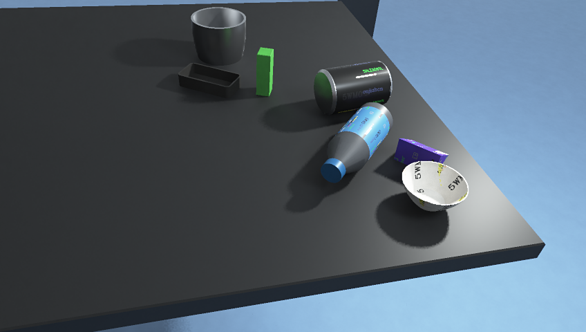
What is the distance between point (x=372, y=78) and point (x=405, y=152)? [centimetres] about 14.2 cm
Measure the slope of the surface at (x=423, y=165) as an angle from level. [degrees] about 67 degrees
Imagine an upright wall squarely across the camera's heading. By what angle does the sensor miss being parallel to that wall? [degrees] about 40 degrees
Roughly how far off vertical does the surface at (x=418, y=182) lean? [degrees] about 40 degrees
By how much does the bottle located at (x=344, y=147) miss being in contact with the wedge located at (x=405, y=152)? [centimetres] about 2.3 cm
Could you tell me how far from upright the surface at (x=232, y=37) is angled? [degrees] about 2 degrees
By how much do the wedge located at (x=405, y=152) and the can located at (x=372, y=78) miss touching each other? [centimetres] about 8.2 cm
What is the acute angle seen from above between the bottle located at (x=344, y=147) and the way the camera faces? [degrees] about 27 degrees
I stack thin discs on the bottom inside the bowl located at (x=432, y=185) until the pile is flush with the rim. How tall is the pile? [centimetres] about 3.1 cm
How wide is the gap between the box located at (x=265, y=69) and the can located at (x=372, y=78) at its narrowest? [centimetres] about 7.4 cm
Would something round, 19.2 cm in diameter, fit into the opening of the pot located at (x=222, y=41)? no
